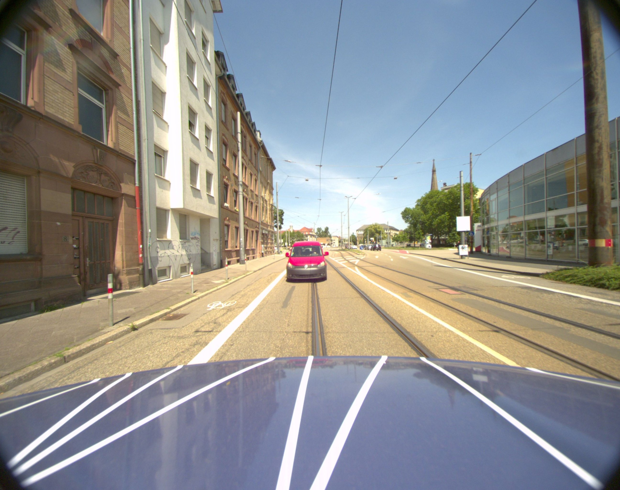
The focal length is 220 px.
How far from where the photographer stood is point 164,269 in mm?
9869

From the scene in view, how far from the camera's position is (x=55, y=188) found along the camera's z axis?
5735 mm

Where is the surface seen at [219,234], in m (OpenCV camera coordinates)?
(-6.66, -0.96, 15.73)

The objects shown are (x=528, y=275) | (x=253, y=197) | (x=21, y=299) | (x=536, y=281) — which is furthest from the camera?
(x=253, y=197)

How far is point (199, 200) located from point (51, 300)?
295 inches

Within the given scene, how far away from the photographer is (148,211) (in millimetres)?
8983

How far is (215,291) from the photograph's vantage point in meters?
8.61

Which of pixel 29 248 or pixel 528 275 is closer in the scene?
pixel 29 248

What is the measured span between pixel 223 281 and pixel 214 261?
5.08 metres

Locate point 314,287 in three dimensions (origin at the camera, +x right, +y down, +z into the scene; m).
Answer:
(0.12, 1.64, 8.87)

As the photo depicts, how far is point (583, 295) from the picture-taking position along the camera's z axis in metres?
6.70

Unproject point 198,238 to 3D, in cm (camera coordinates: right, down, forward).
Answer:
(-665, -51, 1286)

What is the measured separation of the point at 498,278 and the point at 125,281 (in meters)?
15.5

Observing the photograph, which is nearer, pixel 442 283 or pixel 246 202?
pixel 442 283

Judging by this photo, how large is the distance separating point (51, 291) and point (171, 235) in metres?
5.16

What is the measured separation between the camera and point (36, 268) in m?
5.33

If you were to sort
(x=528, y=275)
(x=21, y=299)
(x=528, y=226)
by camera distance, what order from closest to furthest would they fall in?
1. (x=21, y=299)
2. (x=528, y=275)
3. (x=528, y=226)

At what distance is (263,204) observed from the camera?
99.4 ft

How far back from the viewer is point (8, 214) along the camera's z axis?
5.05m

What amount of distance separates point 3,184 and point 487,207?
35.3m

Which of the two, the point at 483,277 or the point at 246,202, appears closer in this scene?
the point at 483,277

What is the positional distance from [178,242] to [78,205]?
4656mm

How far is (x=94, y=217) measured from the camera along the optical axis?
7.09 meters
